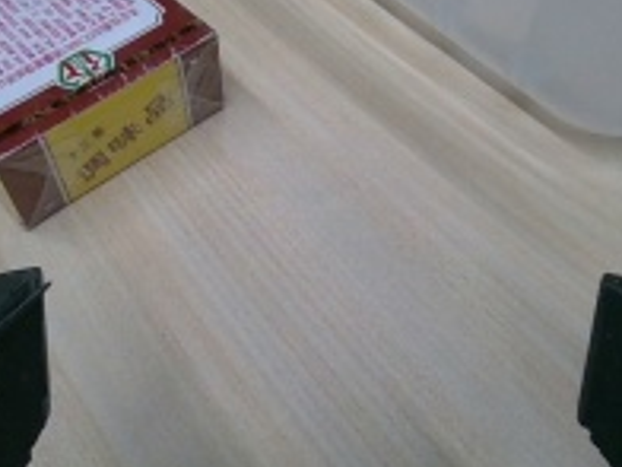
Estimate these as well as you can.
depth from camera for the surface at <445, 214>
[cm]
15.9 cm
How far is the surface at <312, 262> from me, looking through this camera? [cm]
15.0 cm
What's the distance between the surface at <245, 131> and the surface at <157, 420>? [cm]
7.5 cm
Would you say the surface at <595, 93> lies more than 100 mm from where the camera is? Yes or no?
Yes
